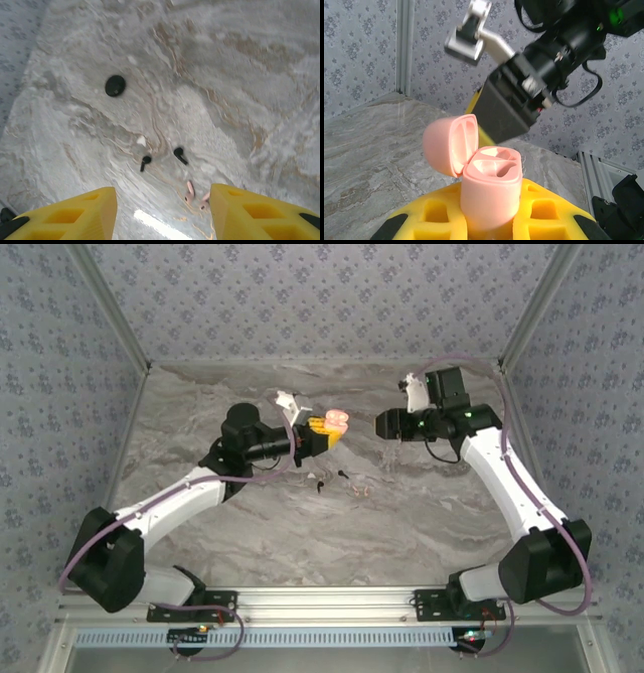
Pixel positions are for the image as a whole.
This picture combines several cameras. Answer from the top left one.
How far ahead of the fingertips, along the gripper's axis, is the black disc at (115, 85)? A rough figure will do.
32 cm

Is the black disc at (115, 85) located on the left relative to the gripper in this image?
yes

